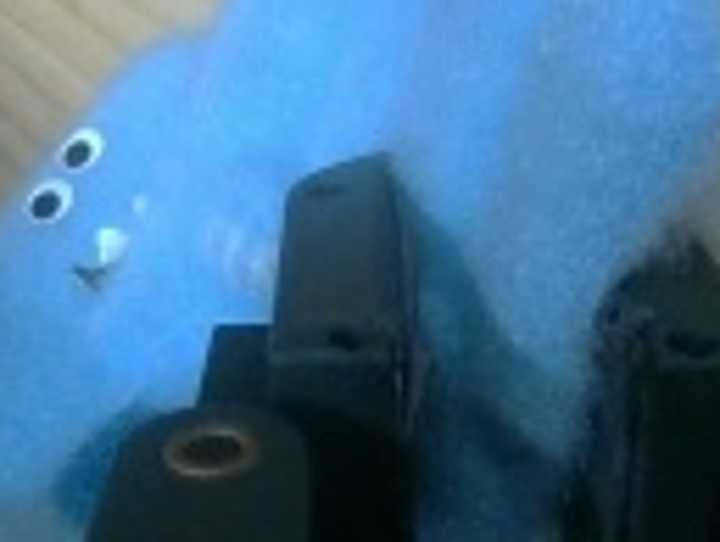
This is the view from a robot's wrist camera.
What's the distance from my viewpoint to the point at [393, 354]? About 7.4cm from the camera.
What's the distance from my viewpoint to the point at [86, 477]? About 10.7cm from the camera.
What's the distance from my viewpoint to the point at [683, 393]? About 7.5cm from the camera.
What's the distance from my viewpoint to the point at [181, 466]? About 7.0cm from the camera.
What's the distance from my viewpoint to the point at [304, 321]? About 7.8cm from the camera.
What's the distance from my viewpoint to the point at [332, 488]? About 7.6cm from the camera.
